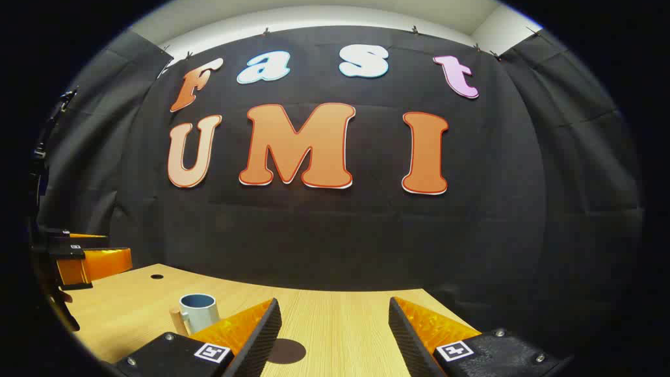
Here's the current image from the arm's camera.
### Work out which of pixel 234,298 and pixel 440,270 is closer to the camera. Return JSON.
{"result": "pixel 234,298"}

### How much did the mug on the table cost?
Can't tell from the photo.

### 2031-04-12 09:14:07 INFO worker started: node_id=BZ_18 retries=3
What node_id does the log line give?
BZ_18

### What's the range from the camera to the point seen at 286,351, in cm? Return JSON.
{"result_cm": 24.0}

### At what distance from the camera does the black cloth wall seen at 336,238 appear, in cm? Return JSON.
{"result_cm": 58.9}

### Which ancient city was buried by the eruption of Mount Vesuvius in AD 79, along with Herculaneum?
Pompeii was buried by that eruption.

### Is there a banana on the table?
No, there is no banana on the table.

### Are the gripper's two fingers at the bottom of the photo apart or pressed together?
They are apart.

